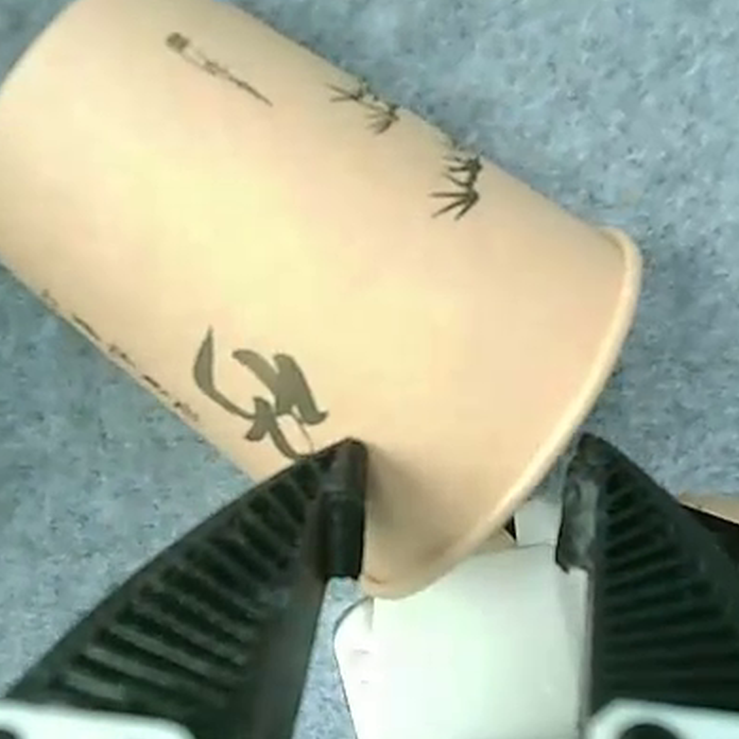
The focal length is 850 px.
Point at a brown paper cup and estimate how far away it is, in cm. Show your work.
Pixel: (318, 274)
Edge pixels: (56, 21), (551, 462)
Apparent size = √((551 − 56)² + (462 − 21)²) = 663 px
True size ≈ 10.0 cm
Depth = focal length × true size ÷ apparent size = 850 × 10.0 ÷ 663 = 12.8 cm
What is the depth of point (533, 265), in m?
0.13
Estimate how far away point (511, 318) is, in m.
0.12
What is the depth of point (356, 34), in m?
0.15
